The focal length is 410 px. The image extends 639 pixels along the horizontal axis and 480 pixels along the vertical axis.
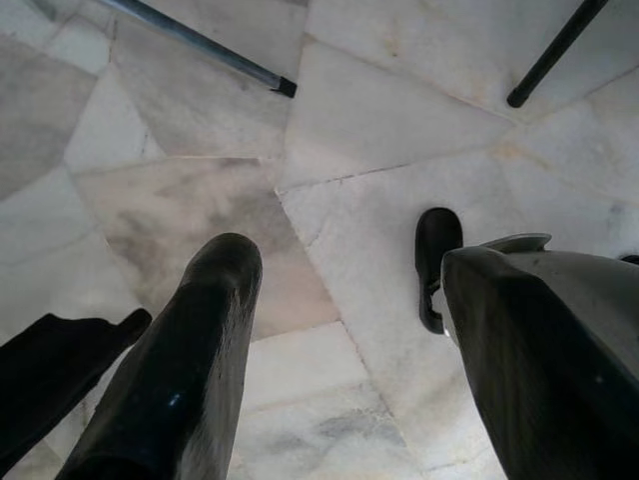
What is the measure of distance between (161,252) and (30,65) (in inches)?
15.58

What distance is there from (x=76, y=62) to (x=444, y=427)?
857 millimetres

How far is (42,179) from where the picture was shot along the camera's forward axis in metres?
0.72

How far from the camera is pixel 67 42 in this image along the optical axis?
683 millimetres

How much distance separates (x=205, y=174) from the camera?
66.8cm

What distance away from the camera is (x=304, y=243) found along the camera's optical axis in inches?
25.78

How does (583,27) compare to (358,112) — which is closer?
(583,27)

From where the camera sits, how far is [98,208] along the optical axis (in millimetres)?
708

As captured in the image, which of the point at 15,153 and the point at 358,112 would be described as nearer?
the point at 358,112

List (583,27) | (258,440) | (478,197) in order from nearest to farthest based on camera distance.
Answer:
(583,27) < (478,197) < (258,440)

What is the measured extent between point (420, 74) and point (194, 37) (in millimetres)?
323

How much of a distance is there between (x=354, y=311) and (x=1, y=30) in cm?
77.2

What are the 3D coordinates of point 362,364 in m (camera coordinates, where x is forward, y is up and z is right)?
(0.658, -0.197, 0.061)

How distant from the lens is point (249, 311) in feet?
0.30

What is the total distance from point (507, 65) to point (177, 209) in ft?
1.83

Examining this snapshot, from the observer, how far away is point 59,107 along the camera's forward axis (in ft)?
2.29

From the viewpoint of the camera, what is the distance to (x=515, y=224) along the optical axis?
24.03 inches

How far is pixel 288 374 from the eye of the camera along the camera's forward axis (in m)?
0.68

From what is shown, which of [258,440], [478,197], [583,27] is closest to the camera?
[583,27]

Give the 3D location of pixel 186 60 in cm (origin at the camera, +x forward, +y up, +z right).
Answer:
(65.0, 29.2, -22.3)

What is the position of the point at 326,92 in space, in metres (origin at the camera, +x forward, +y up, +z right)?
(0.626, 0.231, 0.003)

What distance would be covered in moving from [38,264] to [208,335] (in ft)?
2.81

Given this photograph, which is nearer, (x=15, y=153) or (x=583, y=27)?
(x=583, y=27)
